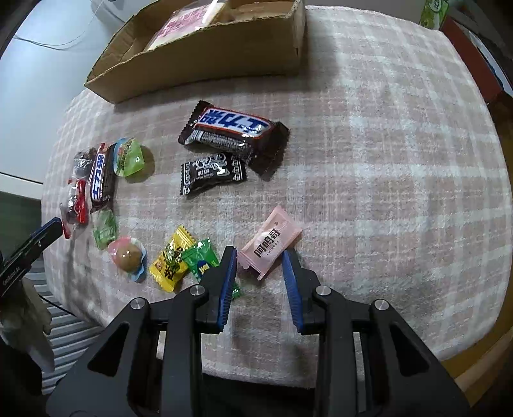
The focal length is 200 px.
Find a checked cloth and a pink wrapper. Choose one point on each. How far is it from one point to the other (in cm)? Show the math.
Checked cloth: at (401, 180), depth: about 11.2 cm
Pink wrapper: at (271, 242), depth: about 12.2 cm
Difference in the image plane: about 10.1 cm
Depth difference = 12.2 - 11.2 = 1.0 cm
Distance = sqrt(difference in the image plane^2 + depth difference^2) = sqrt(10.1^2 + 1.0^2) = 10.1 cm
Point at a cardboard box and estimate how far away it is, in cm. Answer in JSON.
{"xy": [205, 61], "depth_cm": 13.0}
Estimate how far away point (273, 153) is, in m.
0.128
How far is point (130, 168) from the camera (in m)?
0.150
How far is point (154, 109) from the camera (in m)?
0.174
